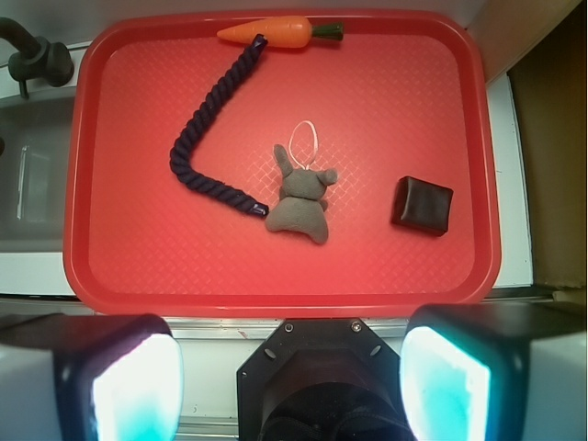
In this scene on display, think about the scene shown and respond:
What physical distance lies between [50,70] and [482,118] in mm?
456

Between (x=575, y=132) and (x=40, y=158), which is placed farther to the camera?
(x=40, y=158)

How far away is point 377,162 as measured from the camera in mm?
301

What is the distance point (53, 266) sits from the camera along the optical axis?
0.989ft

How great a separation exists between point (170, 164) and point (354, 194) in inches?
7.15

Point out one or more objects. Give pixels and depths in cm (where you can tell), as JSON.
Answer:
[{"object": "orange-red plastic tray", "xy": [478, 138], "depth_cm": 29.3}, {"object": "toy carrot", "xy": [267, 31], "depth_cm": 29.8}, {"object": "thick navy twisted rope", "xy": [197, 138]}]

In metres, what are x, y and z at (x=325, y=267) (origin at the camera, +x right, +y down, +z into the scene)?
(0.044, 0.041, 0.291)

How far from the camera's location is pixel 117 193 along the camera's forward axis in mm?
301

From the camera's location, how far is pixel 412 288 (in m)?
0.29

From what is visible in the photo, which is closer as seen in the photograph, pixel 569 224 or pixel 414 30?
pixel 569 224

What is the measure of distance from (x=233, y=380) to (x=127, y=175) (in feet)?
0.75

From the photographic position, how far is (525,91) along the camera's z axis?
299 millimetres

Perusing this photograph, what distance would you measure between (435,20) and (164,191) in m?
0.33

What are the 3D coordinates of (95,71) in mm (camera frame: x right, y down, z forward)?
(-199, -166, 310)

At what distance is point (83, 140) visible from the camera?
0.970ft

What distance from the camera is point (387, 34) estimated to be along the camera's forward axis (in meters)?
0.31

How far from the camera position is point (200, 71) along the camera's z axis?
0.31m
